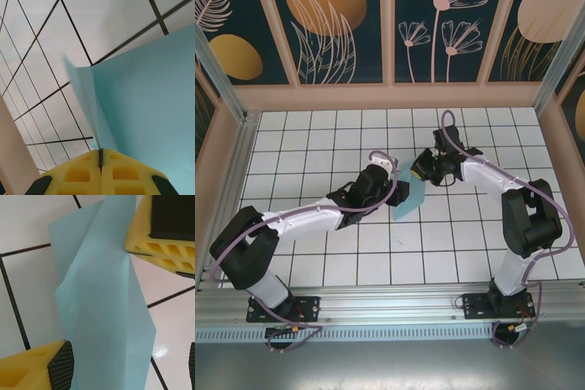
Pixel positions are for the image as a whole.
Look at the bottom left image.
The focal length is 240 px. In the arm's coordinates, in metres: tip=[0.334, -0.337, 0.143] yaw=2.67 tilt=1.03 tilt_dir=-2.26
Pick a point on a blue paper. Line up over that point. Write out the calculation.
Blue paper: at (108, 306)
Going straight down, the gripper lands at: (76, 380)
Offset right in the picture ≈ 0.004 m
Offset up in the picture ≈ 0.040 m
Picture right, in the arm's axes = (cos(yaw), sin(yaw)) = (cos(2.67), sin(2.67)) = (-0.891, 0.454)
Picture up, in the arm's axes = (-sin(yaw), cos(yaw)) = (-0.454, -0.891)
Move = offset right × picture right + offset up × picture up = 0.004 × (-0.891, 0.454) + 0.040 × (-0.454, -0.891) = (-0.022, -0.034) m
Target = tip + move = (0.334, -0.337) + (-0.022, -0.034) = (0.312, -0.371) m
Distance to move = √((-0.022)² + (-0.034)²) = 0.040 m
Lined up before the move (within 0.02 m)? 0.040 ≥ 0.02, so no
